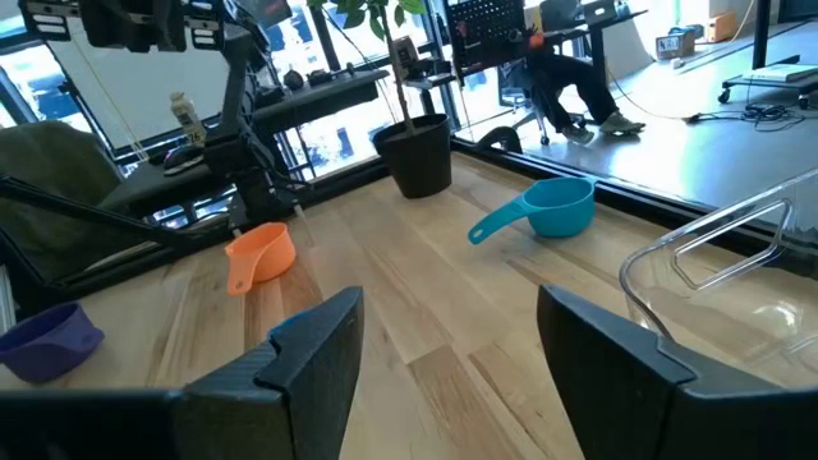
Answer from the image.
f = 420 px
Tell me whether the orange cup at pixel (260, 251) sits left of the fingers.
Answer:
Yes.
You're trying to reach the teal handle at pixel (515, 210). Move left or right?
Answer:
Right for the teal handle at pixel (515, 210).
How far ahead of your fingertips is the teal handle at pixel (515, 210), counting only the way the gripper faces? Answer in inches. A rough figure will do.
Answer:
About 12 in.
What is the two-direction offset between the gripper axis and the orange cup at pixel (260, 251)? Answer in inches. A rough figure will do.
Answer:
The sideways and vertical offset from the gripper's axis to the orange cup at pixel (260, 251) is 8 in to the left and 6 in down.
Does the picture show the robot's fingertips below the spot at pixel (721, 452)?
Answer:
No.
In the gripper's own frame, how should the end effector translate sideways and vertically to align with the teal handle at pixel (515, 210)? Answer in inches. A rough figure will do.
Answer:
Move the gripper 4 in to the right and 3 in down.
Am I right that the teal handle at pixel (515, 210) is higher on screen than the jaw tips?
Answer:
Yes.
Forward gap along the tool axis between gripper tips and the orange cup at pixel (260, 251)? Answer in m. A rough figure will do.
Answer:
0.37 m from the fingertips.
